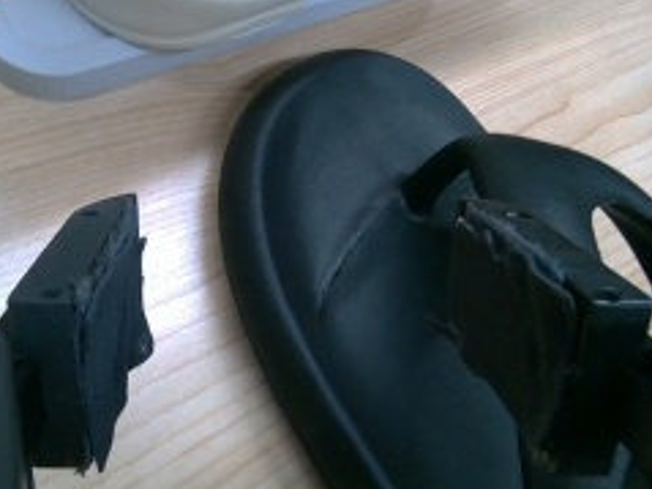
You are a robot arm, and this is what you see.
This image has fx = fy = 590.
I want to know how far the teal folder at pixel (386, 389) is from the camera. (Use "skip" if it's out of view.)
skip
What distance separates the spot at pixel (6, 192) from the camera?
About 15.3 cm from the camera.
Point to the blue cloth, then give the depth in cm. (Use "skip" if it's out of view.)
skip
